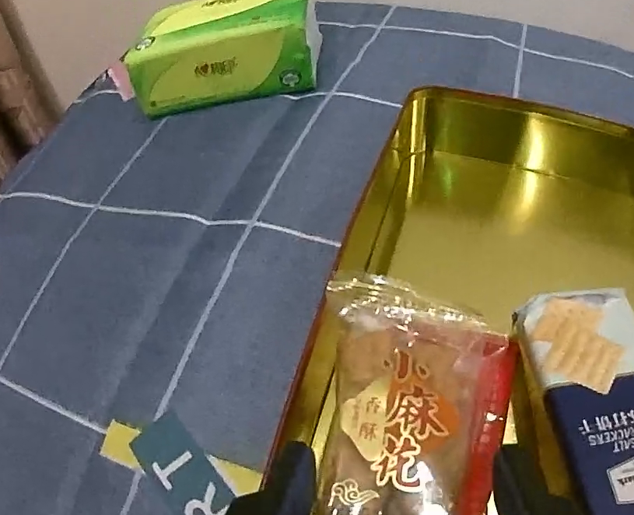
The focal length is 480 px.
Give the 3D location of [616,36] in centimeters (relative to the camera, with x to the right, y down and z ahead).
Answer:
(26.6, -22.3, 35.2)

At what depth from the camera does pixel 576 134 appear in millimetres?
225

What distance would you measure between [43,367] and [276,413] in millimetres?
138

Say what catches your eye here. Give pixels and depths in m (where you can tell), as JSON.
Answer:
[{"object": "green tissue pack", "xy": [225, 50], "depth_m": 0.306}, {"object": "blue sea salt cracker pack", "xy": [625, 412], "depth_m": 0.133}, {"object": "clear-and-red twist snack bag", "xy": [404, 412]}]

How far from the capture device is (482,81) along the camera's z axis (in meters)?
0.325

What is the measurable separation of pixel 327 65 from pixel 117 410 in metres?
0.287

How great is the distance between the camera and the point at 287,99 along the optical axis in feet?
1.091

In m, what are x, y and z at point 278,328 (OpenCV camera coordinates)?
(-0.018, 0.032, 0.216)

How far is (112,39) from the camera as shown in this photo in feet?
1.926

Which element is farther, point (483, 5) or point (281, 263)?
point (483, 5)

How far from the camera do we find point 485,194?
251 millimetres

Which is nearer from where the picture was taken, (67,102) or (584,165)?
(584,165)

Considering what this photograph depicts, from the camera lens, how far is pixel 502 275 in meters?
0.217

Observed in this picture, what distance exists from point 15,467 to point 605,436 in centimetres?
26.4

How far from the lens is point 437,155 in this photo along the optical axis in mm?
270

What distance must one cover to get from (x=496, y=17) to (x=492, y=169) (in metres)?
0.234

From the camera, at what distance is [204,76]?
0.322m

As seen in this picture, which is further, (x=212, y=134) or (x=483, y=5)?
(x=483, y=5)
